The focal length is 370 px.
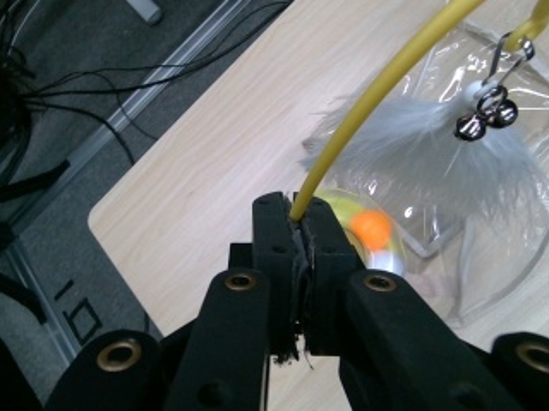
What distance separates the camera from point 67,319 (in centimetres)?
126.9

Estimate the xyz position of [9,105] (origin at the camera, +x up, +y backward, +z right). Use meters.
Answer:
(0.397, -1.409, -1.047)

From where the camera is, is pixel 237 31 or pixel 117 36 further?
pixel 117 36

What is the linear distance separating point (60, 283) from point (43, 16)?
1.153m

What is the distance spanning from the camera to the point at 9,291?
48.74 inches

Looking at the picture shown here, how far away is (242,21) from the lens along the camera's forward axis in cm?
128.9

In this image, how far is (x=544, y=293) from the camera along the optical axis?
0.405 metres

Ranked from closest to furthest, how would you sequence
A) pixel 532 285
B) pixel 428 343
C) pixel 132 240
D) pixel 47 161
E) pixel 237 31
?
pixel 428 343, pixel 532 285, pixel 132 240, pixel 237 31, pixel 47 161

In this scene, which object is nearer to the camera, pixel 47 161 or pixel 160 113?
pixel 160 113

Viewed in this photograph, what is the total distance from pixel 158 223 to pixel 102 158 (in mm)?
967

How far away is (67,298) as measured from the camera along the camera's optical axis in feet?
4.211

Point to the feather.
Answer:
(424, 146)

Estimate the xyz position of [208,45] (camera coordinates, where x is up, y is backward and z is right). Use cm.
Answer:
(56.9, -130.8, -23.5)

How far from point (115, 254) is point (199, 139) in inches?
8.28

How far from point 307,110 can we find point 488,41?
0.741 feet

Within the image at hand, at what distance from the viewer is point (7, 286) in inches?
48.66

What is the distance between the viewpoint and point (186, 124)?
54.6 cm

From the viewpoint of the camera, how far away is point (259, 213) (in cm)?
11.5
